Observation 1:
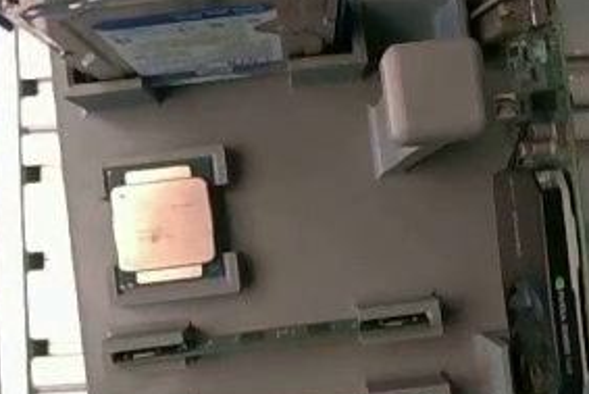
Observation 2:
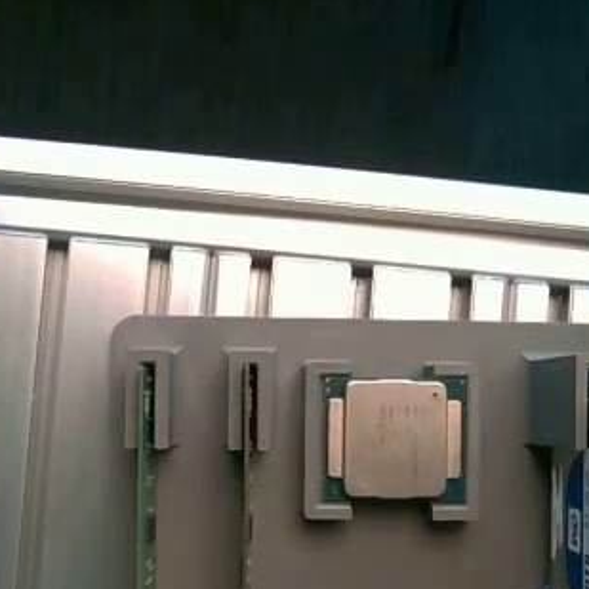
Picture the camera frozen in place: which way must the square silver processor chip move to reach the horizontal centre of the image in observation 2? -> Left
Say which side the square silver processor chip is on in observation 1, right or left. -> Left
